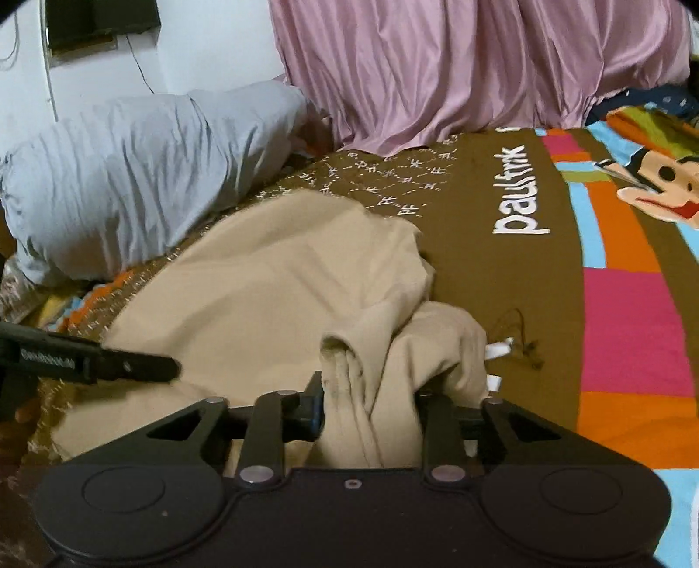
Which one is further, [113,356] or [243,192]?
[243,192]

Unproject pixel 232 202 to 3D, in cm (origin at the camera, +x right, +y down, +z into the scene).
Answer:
(-30.9, -25.1, 76.4)

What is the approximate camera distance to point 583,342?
0.189 m

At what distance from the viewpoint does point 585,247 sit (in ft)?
0.926

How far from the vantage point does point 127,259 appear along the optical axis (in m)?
0.652

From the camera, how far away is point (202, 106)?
757mm

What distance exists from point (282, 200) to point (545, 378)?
262 millimetres

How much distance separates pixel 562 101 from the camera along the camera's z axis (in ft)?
2.537

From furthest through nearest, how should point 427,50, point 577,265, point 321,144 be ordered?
point 321,144 → point 427,50 → point 577,265

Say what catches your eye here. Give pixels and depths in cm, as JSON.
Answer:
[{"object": "grey pillow", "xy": [131, 175], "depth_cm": 59.6}, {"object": "bedcover", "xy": [503, 306], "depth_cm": 25.3}, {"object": "small white tag", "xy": [498, 350], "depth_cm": 20.6}]

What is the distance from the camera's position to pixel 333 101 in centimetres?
108.2

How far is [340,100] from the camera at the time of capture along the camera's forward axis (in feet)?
3.467

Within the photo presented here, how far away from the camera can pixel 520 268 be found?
290mm

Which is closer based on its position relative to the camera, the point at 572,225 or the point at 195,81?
the point at 572,225

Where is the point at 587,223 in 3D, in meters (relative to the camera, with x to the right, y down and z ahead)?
(0.284, -0.095, 0.315)

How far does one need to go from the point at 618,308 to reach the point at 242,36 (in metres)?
1.666

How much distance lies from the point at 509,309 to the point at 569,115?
3.153ft

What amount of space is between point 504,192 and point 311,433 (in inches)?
18.70
